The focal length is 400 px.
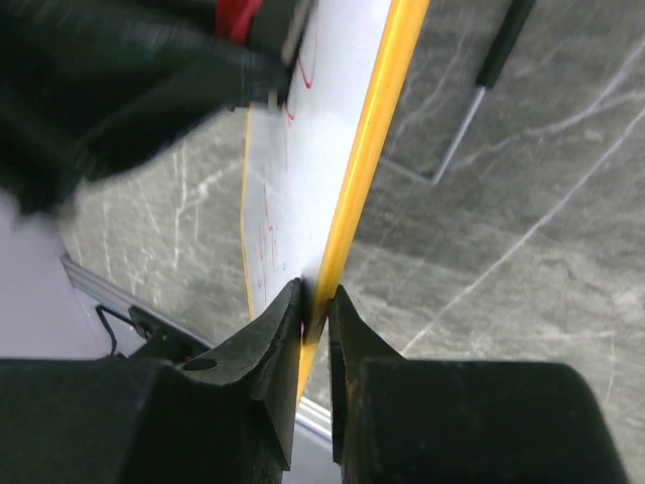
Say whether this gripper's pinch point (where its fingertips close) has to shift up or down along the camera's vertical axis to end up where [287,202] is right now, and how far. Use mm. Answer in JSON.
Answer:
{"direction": "up", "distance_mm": 35}

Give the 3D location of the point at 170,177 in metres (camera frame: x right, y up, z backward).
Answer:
(-0.172, 0.067, -0.426)

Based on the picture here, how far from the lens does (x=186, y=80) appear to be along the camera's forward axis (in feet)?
0.460

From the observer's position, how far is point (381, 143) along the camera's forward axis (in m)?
0.105

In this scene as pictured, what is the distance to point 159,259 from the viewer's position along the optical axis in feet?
1.755

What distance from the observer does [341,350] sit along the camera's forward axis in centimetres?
8.3

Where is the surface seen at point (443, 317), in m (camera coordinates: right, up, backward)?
(0.093, -0.063, -0.325)

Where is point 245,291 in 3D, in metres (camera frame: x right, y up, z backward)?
(-0.099, -0.061, -0.463)

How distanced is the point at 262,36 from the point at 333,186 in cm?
6.4

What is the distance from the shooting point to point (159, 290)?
1.919 ft

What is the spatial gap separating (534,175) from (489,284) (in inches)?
3.49

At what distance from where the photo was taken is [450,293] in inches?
12.19

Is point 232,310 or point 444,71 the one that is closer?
point 444,71

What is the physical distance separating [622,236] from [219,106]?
22.9 centimetres

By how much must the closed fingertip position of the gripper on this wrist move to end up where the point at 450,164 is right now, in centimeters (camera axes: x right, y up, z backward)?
(8.4, 6.7, -10.8)

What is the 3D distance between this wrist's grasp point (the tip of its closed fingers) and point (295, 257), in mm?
17

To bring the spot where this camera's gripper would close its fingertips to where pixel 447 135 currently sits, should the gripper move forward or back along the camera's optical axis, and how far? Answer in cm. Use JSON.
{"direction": "forward", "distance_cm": 10.0}

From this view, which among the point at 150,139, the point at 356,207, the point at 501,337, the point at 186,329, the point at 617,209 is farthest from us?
the point at 186,329

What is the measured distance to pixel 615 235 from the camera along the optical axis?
0.746ft

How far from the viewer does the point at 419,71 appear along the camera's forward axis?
238 millimetres

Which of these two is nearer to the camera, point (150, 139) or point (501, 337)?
point (150, 139)

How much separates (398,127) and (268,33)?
14.2 cm

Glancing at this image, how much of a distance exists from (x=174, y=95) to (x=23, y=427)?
0.441ft

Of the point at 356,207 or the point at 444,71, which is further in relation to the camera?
the point at 444,71

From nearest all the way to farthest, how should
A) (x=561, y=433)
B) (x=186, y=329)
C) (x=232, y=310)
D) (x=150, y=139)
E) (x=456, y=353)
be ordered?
(x=561, y=433), (x=150, y=139), (x=456, y=353), (x=232, y=310), (x=186, y=329)

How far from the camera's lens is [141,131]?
146 millimetres

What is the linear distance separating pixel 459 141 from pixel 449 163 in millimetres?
16
